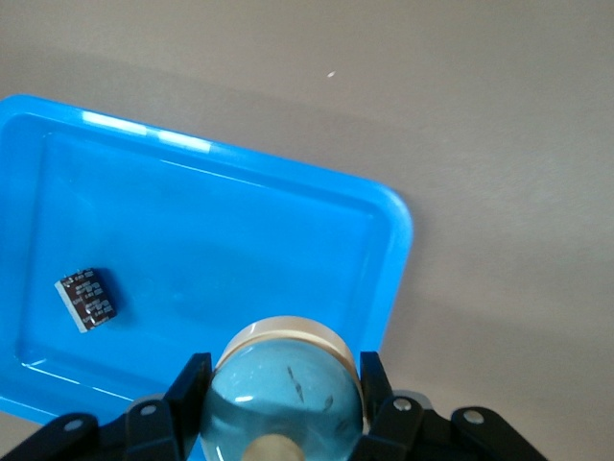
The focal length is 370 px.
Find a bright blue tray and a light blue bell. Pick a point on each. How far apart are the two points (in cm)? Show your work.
Bright blue tray: at (239, 239), depth: about 29.8 cm
Light blue bell: at (282, 399), depth: about 11.6 cm
Gap across the image: about 6.6 cm
Depth gap = 29.8 - 11.6 = 18.2 cm
Distance = sqrt(gap across the image^2 + depth gap^2) = sqrt(6.6^2 + 18.2^2) = 19.4 cm
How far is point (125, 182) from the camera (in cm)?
30.3
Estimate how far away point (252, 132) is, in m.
0.287
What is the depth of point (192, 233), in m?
0.302
